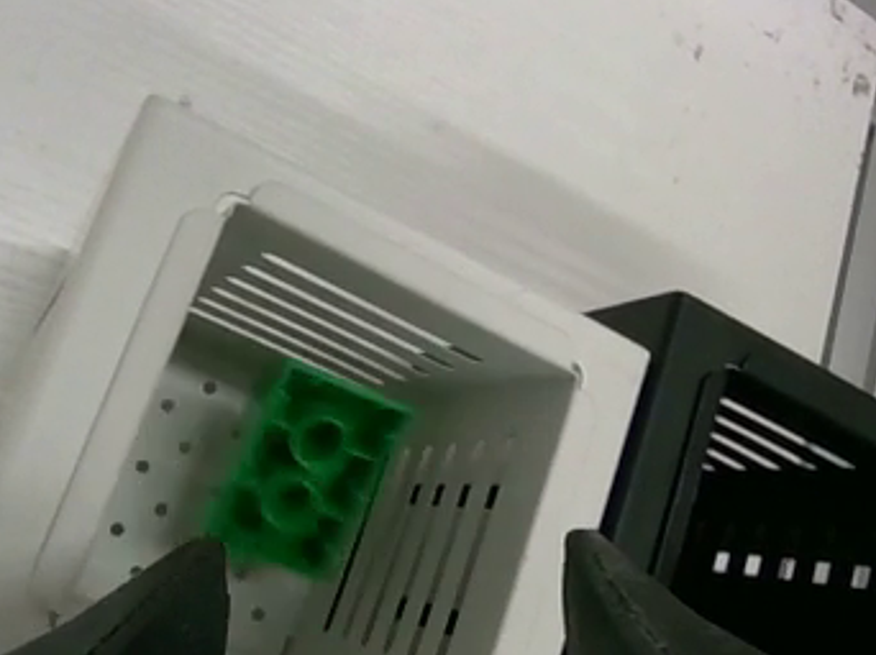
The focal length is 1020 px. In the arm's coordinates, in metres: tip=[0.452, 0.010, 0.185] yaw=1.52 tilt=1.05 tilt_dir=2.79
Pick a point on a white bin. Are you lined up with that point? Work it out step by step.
White bin: at (131, 433)
Where the gripper would land if lowered vertically: (165, 548)
Gap right in the image ≈ -0.033 m
Gap up in the image ≈ 0.019 m
Image right, in the arm's axes = (cos(yaw), sin(yaw)) = (cos(1.52), sin(1.52)) = (0.051, 0.999)
Image up, in the arm's axes = (-sin(yaw), cos(yaw)) = (-0.999, 0.051)
Move = gap right × image right + gap up × image up = -0.033 × (0.051, 0.999) + 0.019 × (-0.999, 0.051) = (-0.021, -0.032) m
Goal = tip + move = (0.452, 0.010) + (-0.021, -0.032) = (0.431, -0.022) m
Distance to move = √((-0.021)² + (-0.032)²) = 0.038 m
Lined up (within 0.02 m)? 0.038 ≥ 0.02, so no
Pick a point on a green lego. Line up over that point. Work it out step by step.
Green lego: at (303, 484)
Where the gripper would land if lowered vertically: (165, 548)
Gap right in the image ≈ 0.014 m
Gap up in the image ≈ 0.015 m
Image right, in the arm's axes = (cos(yaw), sin(yaw)) = (cos(1.52), sin(1.52)) = (0.051, 0.999)
Image up, in the arm's axes = (-sin(yaw), cos(yaw)) = (-0.999, 0.051)
Move = gap right × image right + gap up × image up = 0.014 × (0.051, 0.999) + 0.015 × (-0.999, 0.051) = (-0.014, 0.015) m
Goal = tip + move = (0.452, 0.010) + (-0.014, 0.015) = (0.438, 0.025) m
Distance to move = √((-0.014)² + 0.015²) = 0.021 m
Lined up already (within 0.02 m)? 0.021 ≥ 0.02, so no
